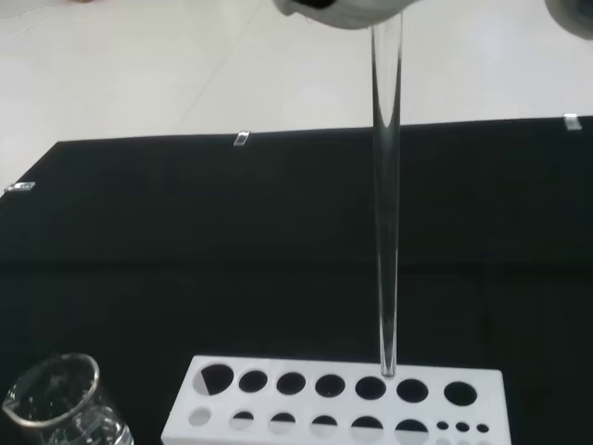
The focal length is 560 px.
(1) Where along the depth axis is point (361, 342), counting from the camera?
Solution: 0.54m
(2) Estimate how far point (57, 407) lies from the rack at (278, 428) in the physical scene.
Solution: 0.20m
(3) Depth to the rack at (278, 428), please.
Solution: 0.38m
